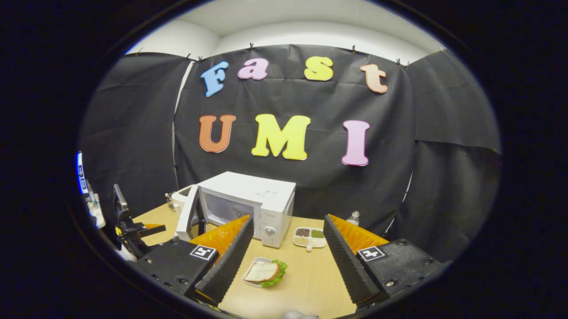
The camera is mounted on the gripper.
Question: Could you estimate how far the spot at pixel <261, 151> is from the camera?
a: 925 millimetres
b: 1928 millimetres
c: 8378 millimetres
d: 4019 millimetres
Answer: a

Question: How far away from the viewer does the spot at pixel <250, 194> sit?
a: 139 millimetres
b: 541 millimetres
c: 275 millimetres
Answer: b

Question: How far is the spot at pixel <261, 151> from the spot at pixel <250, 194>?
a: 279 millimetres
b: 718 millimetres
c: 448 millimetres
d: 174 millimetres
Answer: c

